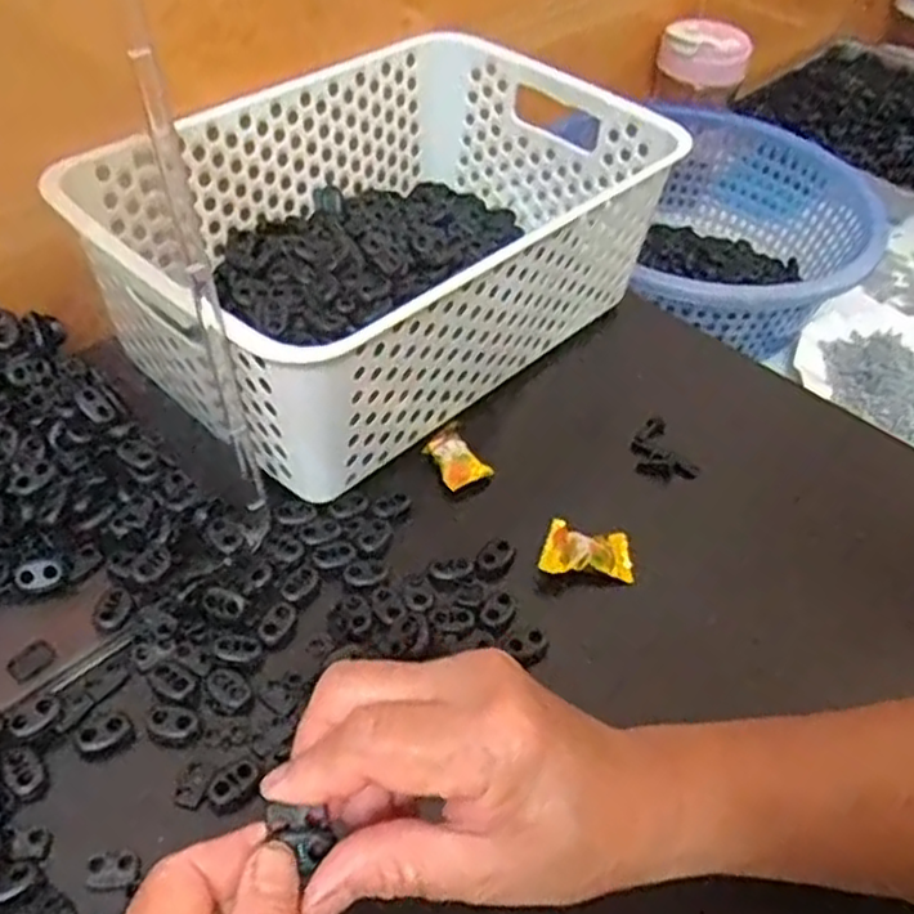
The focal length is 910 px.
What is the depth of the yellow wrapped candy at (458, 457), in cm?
47.8
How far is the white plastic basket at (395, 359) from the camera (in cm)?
51.8
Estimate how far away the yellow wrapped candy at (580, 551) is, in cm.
43.7
